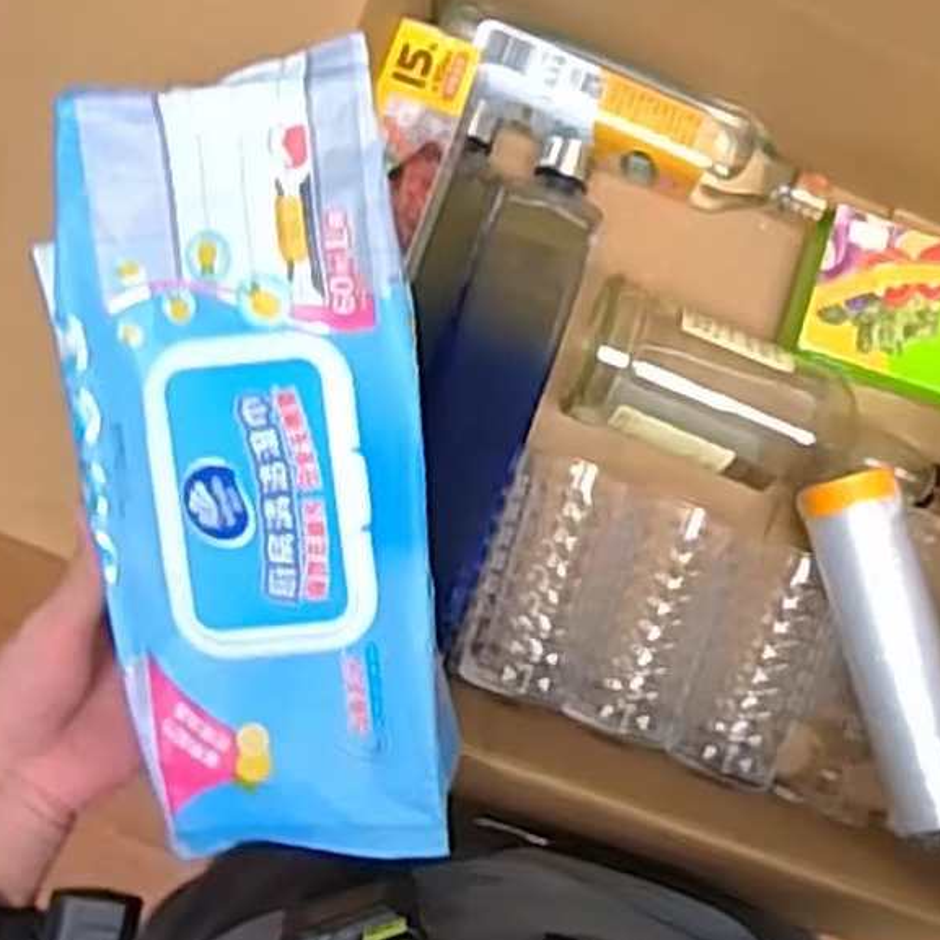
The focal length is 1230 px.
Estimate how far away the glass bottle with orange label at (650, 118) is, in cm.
72.0
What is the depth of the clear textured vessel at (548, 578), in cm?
71.7
